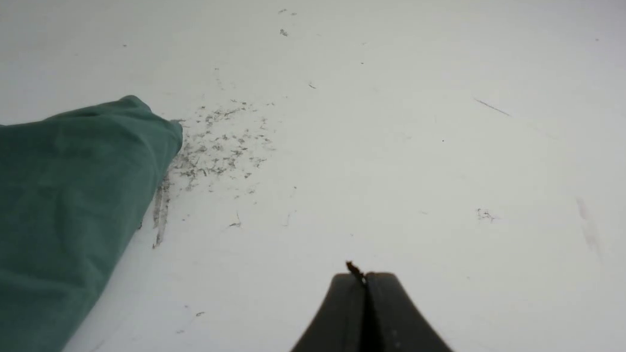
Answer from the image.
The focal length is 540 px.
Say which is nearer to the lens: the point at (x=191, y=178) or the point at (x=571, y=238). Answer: The point at (x=571, y=238)
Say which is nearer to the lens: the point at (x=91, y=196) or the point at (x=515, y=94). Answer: The point at (x=91, y=196)
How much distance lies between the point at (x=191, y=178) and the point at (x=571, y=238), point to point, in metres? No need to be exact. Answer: 0.26 m
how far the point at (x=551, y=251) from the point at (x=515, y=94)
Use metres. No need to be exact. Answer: 0.21 m
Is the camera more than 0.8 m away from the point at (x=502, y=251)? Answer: No
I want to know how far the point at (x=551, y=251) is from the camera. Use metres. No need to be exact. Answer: 0.34 m
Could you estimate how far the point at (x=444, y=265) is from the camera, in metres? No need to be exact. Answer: 0.33 m
